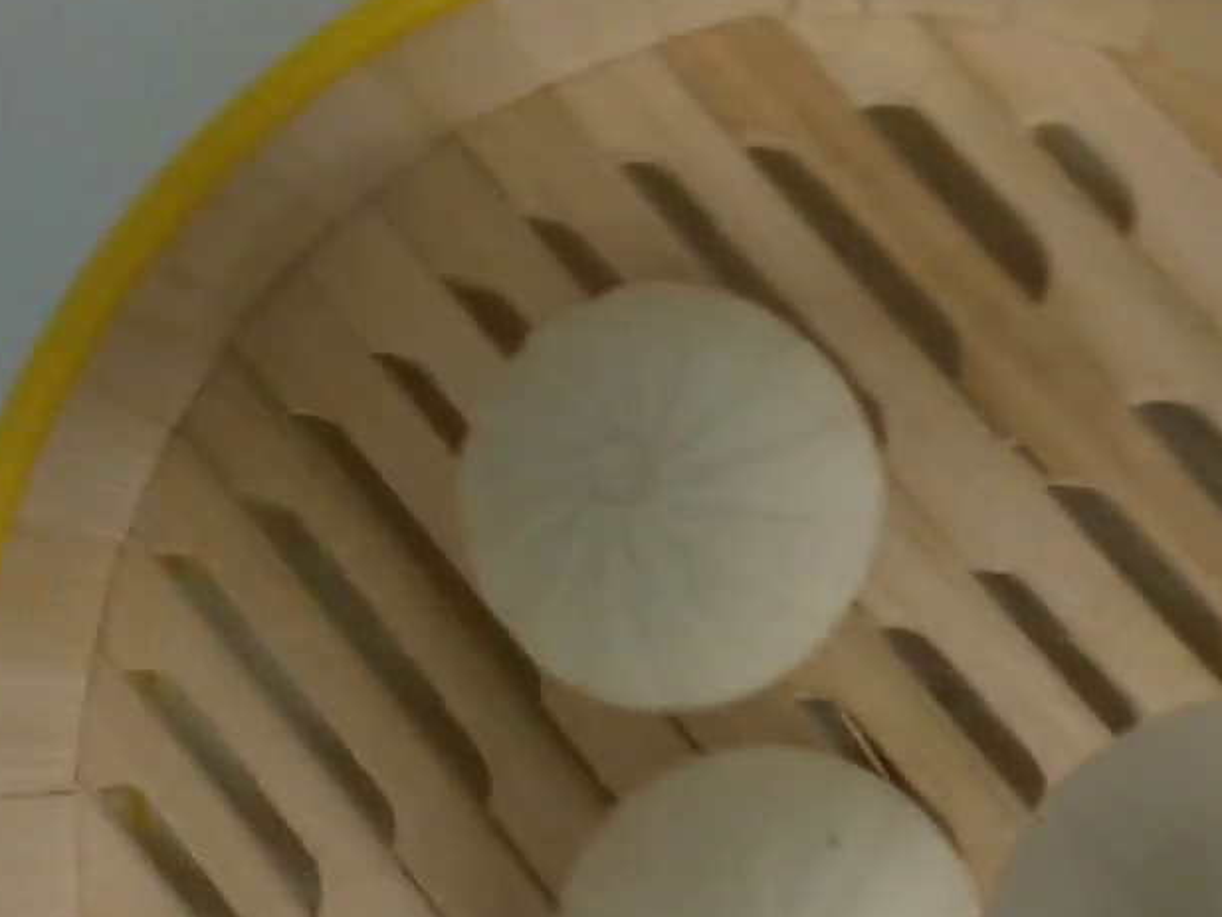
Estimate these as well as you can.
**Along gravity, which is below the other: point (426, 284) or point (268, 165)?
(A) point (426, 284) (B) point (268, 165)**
(A) point (426, 284)

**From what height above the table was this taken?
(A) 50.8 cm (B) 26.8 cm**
(B) 26.8 cm

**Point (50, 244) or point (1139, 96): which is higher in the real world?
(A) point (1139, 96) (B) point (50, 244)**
(A) point (1139, 96)

